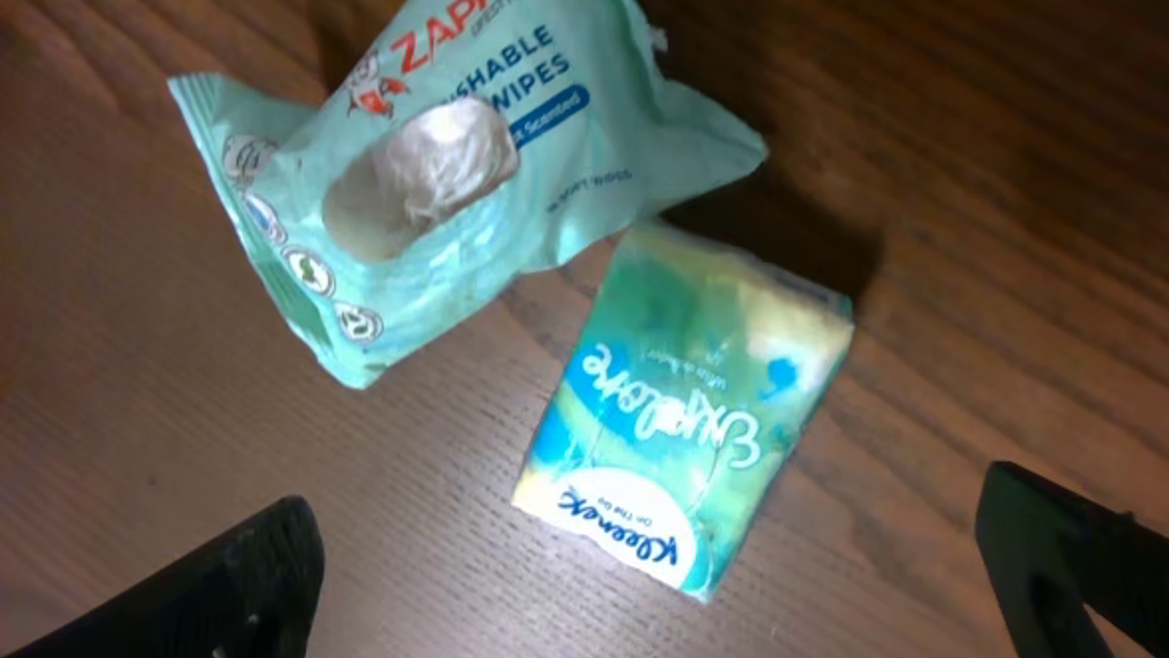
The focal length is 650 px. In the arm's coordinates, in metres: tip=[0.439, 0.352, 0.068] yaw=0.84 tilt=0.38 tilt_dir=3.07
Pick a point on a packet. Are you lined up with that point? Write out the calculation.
Packet: pixel (712, 342)
Spot straight below the gripper: (678, 438)
Offset right in the image ≈ 0.007 m
Offset up in the image ≈ 0.021 m
Image right, in the arm's axes = (cos(yaw), sin(yaw)) = (cos(0.84), sin(0.84)) = (0.667, 0.745)
Image up, in the arm's axes = (-sin(yaw), cos(yaw)) = (-0.745, 0.667)
Move = offset right × image right + offset up × image up = 0.007 × (0.667, 0.745) + 0.021 × (-0.745, 0.667) = (-0.011, 0.019) m
Target = tip + move = (0.439, 0.352) + (-0.011, 0.019) = (0.428, 0.371) m
Length of the move = √((-0.011)² + 0.019²) = 0.022 m
Lined up (within 0.02 m)? 0.022 ≥ 0.02, so no
